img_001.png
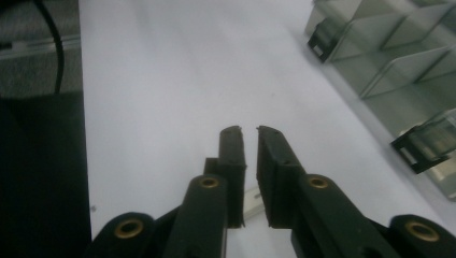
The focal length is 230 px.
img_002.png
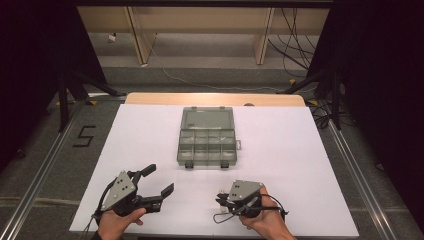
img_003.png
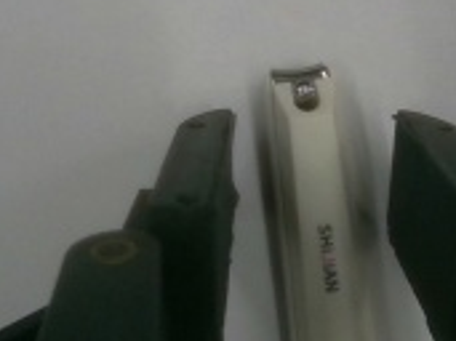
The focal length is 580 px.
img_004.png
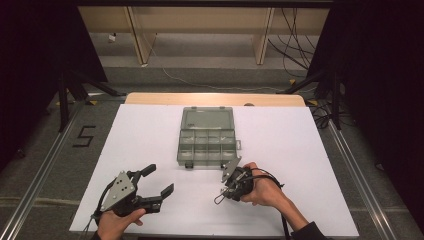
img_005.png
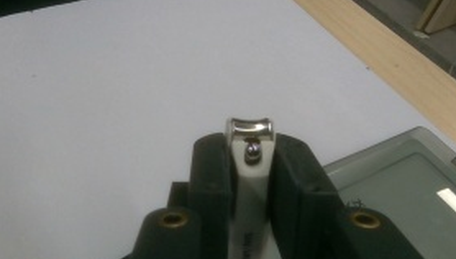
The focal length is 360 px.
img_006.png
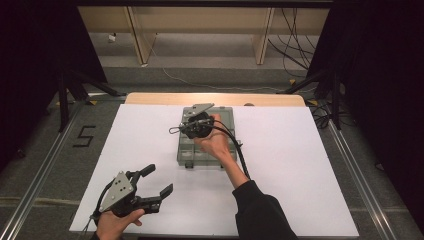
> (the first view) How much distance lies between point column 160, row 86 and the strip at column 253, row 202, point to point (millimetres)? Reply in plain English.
Best guess: 115 millimetres.
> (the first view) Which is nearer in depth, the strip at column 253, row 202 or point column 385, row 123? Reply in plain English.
The strip at column 253, row 202 sits closer.
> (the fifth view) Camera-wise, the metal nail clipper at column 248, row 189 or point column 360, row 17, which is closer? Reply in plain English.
That's the metal nail clipper at column 248, row 189.
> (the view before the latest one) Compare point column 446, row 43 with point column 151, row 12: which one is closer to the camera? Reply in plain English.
Point column 151, row 12, by the look of it.
